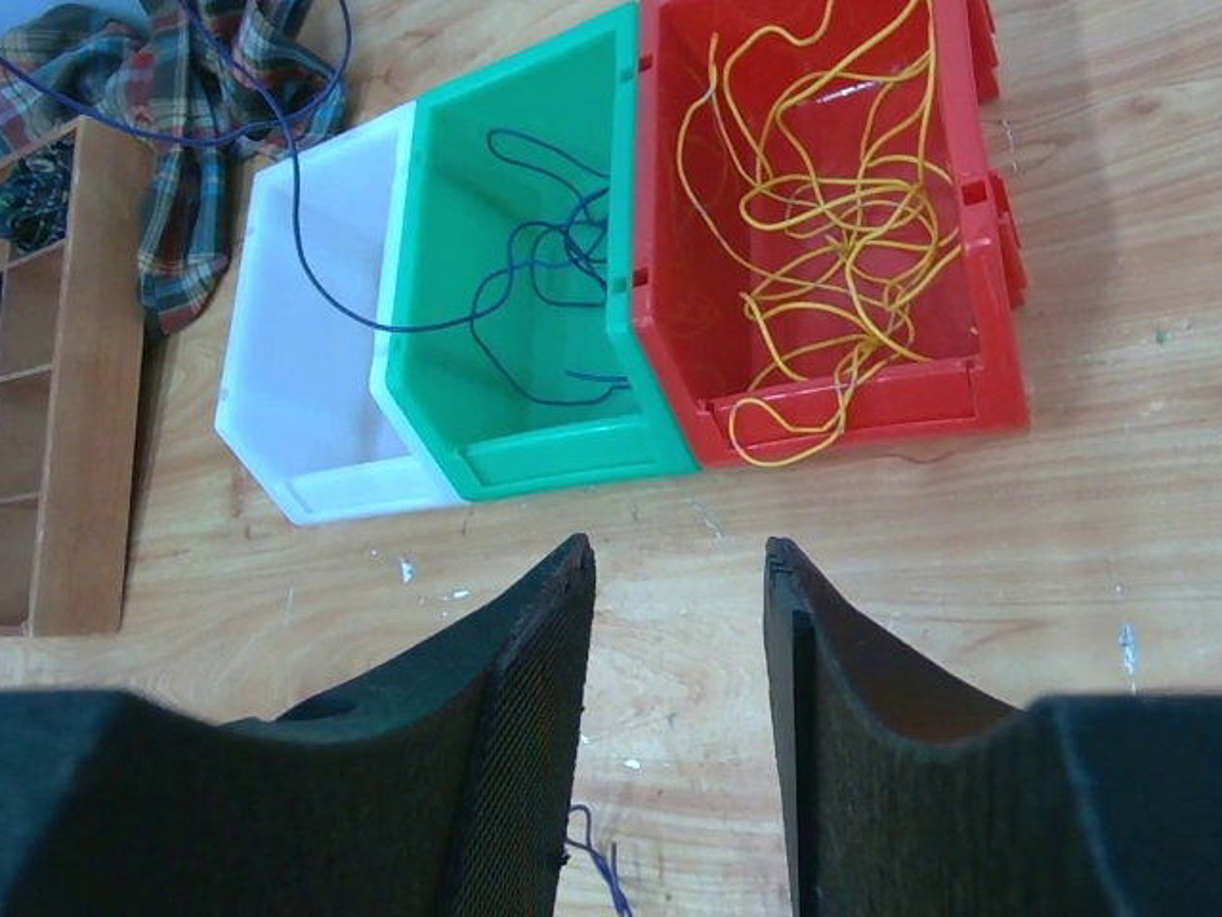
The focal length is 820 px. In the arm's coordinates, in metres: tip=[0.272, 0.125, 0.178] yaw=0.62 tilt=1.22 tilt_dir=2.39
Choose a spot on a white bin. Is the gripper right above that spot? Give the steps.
White bin: at (302, 425)
Where the gripper would land: (925, 633)
Offset right in the image ≈ -0.303 m
Offset up in the image ≈ 0.116 m
Image right, in the arm's axes = (cos(yaw), sin(yaw)) = (cos(0.62), sin(0.62)) = (0.814, 0.581)
Image up, in the arm's axes = (-sin(yaw), cos(yaw)) = (-0.581, 0.814)
Move = offset right × image right + offset up × image up = -0.303 × (0.814, 0.581) + 0.116 × (-0.581, 0.814) = (-0.314, -0.082) m
New position = tip + move = (0.272, 0.125) + (-0.314, -0.082) = (-0.042, 0.043) m
Length of the move = √((-0.314)² + (-0.082)²) = 0.325 m
Lined up (within 0.02 m)? 0.325 ≥ 0.02, so no
